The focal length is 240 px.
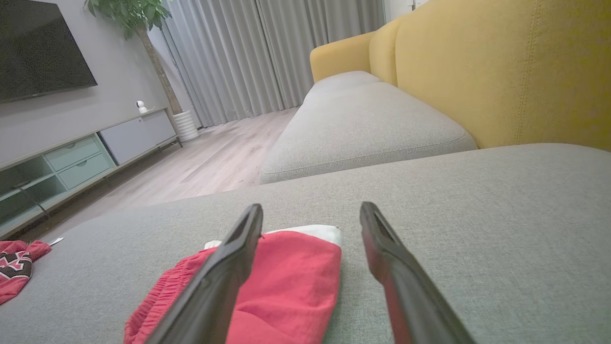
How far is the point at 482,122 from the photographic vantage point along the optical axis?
1.829 feet

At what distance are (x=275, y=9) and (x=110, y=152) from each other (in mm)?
2655

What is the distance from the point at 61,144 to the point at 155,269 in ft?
7.142

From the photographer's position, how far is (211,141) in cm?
294.6

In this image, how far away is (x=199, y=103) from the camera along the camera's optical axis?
12.989 ft

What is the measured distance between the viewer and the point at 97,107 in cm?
235.2

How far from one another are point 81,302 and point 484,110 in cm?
78.1

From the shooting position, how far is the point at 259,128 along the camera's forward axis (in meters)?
2.908

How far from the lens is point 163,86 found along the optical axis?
3153 millimetres

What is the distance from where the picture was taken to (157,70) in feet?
10.053

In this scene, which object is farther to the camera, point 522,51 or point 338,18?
point 338,18

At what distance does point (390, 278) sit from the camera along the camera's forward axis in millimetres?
71

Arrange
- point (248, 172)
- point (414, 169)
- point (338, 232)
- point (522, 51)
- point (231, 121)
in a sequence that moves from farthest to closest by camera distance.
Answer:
point (231, 121) → point (248, 172) → point (522, 51) → point (414, 169) → point (338, 232)

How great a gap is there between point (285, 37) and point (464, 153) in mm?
3572

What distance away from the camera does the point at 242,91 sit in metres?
3.809

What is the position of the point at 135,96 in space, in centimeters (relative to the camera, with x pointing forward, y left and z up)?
(282.8, 195.4, 86.3)

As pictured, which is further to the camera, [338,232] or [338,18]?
[338,18]

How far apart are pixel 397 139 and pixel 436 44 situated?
426mm

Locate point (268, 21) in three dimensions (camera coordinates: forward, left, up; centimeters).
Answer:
(338.4, 49.4, 201.7)

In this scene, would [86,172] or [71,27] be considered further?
[71,27]

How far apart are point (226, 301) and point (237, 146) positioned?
7.881 ft

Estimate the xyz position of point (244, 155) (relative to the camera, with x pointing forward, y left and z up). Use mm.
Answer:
(2060, 517, 137)

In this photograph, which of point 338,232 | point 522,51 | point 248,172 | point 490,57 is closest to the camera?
point 338,232
